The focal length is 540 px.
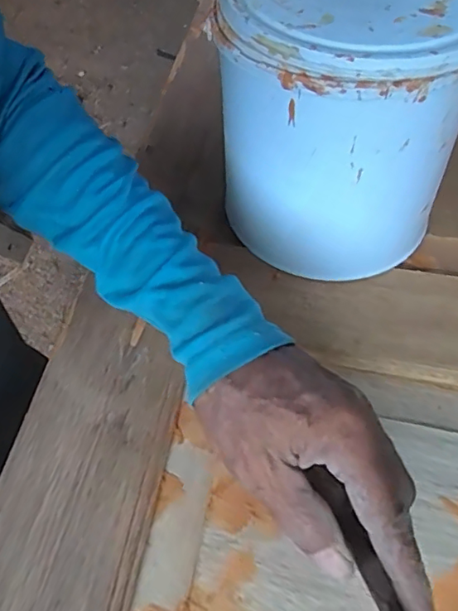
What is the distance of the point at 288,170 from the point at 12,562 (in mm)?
298

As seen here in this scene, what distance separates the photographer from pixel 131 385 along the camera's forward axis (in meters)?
0.406

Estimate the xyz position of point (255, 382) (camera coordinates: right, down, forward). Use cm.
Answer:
(1.2, 3.5, 28.6)

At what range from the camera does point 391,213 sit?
14.98 inches

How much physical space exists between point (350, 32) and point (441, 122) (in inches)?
3.38

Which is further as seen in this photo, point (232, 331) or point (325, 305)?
point (325, 305)

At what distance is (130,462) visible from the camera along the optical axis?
0.381m

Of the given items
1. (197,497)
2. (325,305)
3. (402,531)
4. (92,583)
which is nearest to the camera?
(402,531)

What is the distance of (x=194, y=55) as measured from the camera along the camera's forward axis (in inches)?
24.54

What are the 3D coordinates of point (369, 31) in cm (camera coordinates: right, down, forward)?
(7.8, -15.0, 27.7)

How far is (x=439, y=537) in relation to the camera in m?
0.365

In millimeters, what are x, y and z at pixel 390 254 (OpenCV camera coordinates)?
(123, -43, 424)

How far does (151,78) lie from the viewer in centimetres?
209.3

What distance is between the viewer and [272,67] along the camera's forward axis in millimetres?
288

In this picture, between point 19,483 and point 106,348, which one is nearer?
point 19,483

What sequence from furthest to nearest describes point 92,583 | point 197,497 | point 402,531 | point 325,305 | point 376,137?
point 325,305 > point 197,497 > point 92,583 > point 376,137 > point 402,531

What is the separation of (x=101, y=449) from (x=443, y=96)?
1.025ft

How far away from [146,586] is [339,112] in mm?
304

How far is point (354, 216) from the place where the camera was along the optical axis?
0.375 meters

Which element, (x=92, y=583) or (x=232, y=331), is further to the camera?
(x=92, y=583)

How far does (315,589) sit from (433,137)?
10.84 inches

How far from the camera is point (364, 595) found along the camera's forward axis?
34.8cm

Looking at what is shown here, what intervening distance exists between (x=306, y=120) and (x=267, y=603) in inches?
10.95
